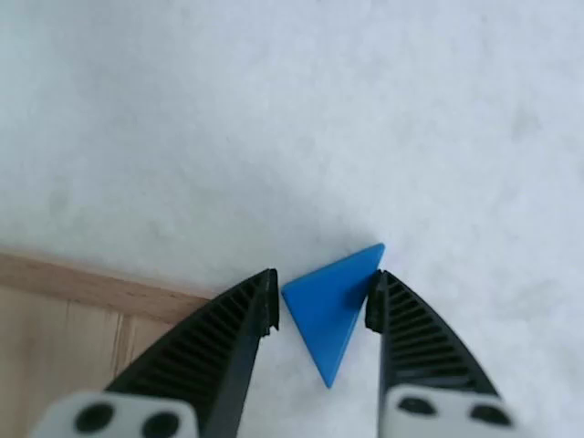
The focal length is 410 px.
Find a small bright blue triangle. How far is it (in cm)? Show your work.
Pixel: (325, 298)
Endpoints: (283, 288), (356, 316)
Size in the image = √((356 − 283)² + (316 − 288)²) = 78 px
True size ≈ 2.5 cm
Distance from the camera = focal length × true size ÷ size in the image = 410 × 2.5 ÷ 78 = 13.1 cm
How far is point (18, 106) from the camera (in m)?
0.153
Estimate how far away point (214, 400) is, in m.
0.080
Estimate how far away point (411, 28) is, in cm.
13.3
